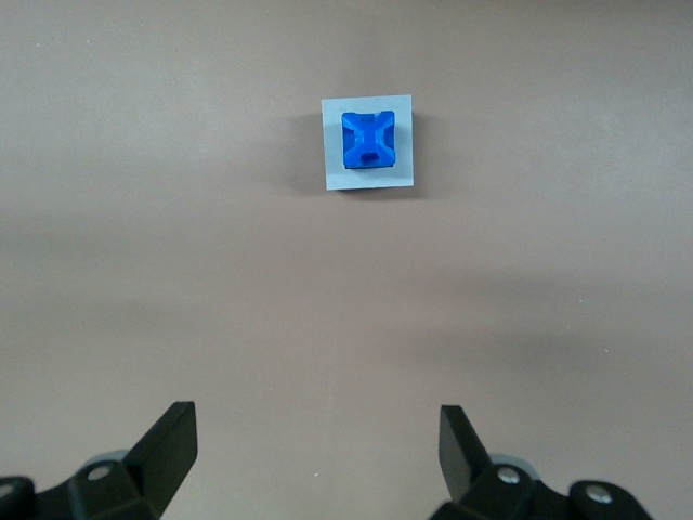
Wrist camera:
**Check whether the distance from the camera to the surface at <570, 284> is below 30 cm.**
nope

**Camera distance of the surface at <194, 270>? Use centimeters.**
Depth: 53.6 cm.

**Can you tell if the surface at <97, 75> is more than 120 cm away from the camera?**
nope

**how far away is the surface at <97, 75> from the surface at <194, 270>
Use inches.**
approx 10.2 in

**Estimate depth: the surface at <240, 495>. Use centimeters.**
That's 59.6 cm.

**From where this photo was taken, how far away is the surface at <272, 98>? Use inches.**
Looks like 19.4 in.

